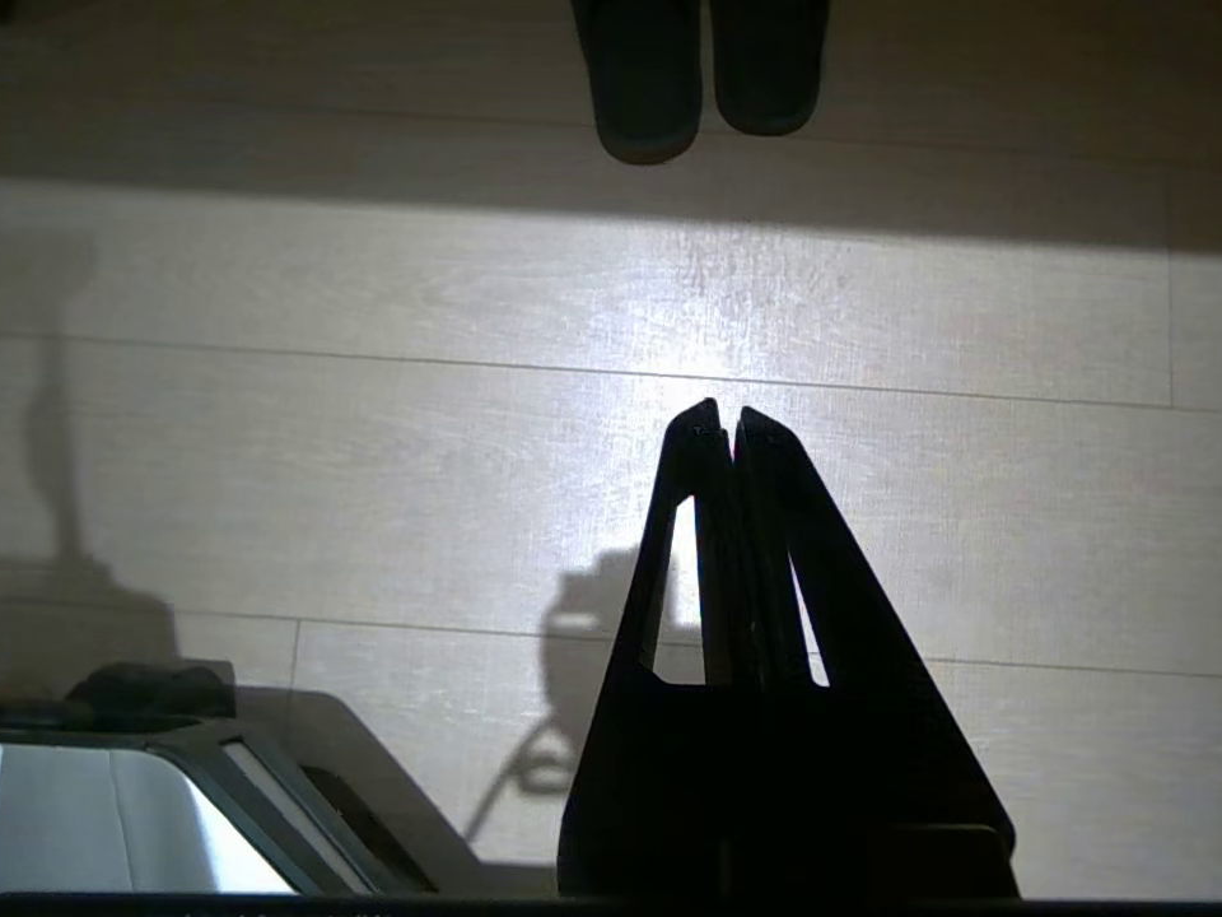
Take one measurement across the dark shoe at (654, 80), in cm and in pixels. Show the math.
Real size ≈ 8.4 cm
Opposite edges: (591, 82), (700, 80)
Size in pixels = sqrt((700 - 591)^2 + (82 - 80)^2) = 109 px
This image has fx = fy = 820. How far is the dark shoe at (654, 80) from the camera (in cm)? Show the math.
Depth = focal length * real size / size in pixels = 820 * 8.4 / 109 = 63.2 cm
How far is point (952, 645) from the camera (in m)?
0.588
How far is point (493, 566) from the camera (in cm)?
59.6
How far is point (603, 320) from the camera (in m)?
0.619
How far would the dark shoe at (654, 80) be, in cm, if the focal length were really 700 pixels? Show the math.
Depth = focal length * real size / size in pixels = 700 * 8.4 / 109 = 53.9 cm
